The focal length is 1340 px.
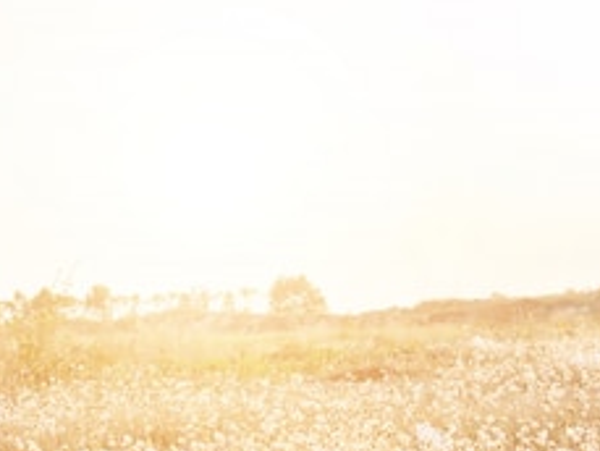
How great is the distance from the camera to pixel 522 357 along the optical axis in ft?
54.0

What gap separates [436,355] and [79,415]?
915cm

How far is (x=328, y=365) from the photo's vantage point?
17302 mm

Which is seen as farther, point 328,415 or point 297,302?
point 297,302

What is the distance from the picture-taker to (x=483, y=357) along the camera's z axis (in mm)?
17416

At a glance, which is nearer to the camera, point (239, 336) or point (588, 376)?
point (588, 376)

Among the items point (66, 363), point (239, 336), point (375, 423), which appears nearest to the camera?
point (375, 423)

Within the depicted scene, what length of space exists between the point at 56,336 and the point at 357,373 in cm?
378

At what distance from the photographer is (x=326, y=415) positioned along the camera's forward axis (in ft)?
32.4

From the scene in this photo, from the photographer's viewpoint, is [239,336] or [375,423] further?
[239,336]

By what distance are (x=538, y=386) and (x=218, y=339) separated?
473 inches

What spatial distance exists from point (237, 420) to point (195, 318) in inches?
885

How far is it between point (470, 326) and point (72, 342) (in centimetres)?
1222

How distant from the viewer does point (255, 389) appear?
1319 centimetres

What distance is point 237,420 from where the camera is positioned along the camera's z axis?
9.89 meters

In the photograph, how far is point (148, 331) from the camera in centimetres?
2390

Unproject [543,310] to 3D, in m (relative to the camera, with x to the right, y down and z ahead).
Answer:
(6.28, 2.22, 36.30)

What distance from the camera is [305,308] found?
4043 cm

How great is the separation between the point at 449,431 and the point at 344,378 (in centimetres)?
689

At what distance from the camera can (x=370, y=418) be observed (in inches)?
390

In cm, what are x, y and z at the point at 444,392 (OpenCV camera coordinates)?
(125, 147, 1217)

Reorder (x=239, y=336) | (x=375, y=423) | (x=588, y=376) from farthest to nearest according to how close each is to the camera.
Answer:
(x=239, y=336), (x=588, y=376), (x=375, y=423)

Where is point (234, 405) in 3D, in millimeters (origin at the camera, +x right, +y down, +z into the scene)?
(-526, 1429, 10752)
